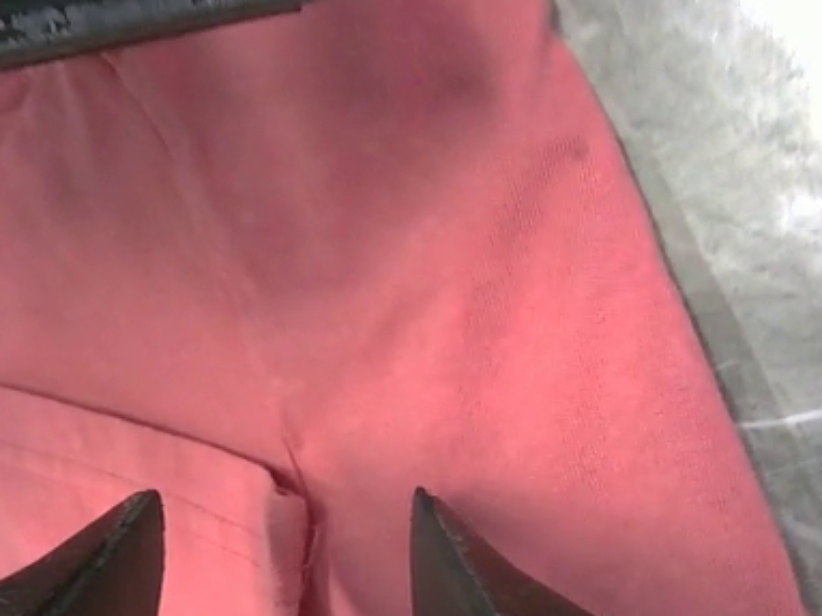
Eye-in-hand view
Measured along the approach axis, the fingertips are short of the cloth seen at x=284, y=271 by 5 cm.
